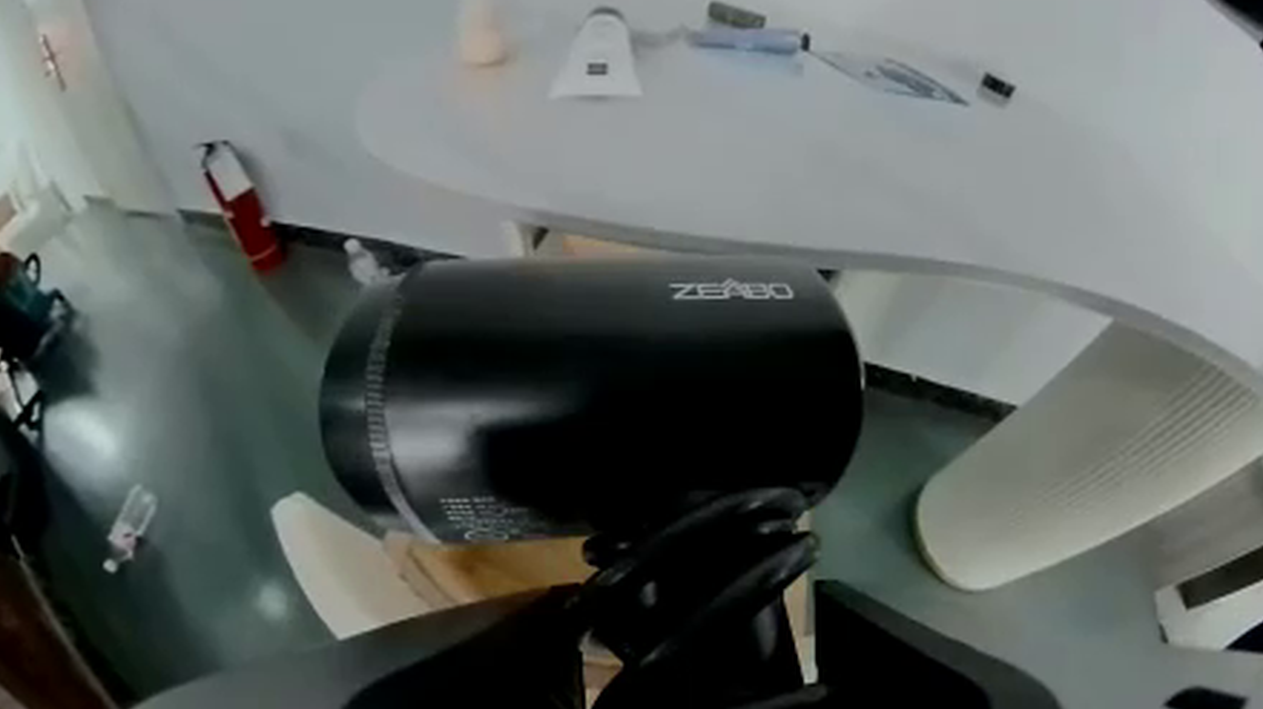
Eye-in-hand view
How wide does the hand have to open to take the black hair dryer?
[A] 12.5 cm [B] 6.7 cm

B

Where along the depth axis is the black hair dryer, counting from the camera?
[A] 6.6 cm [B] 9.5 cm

B

